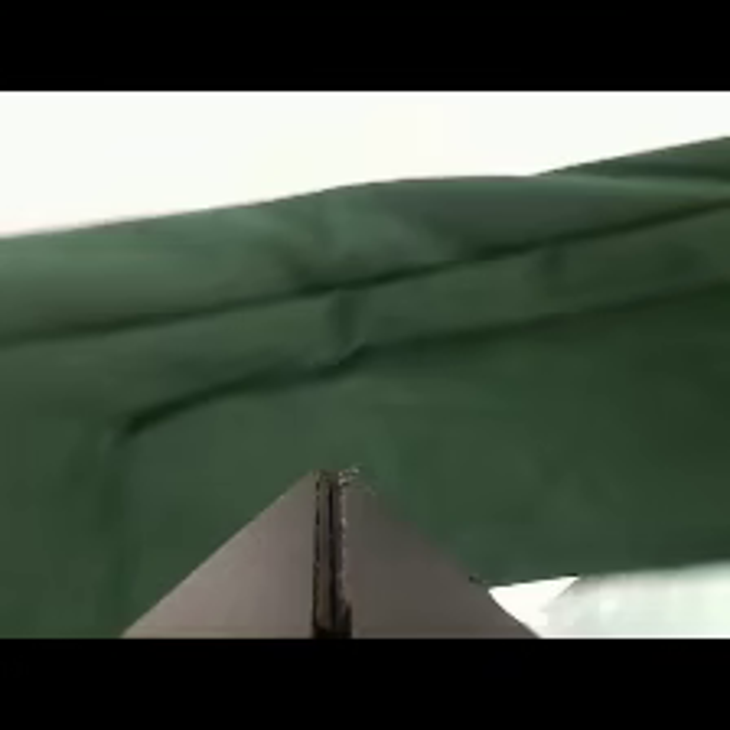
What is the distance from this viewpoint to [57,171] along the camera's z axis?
0.277 meters
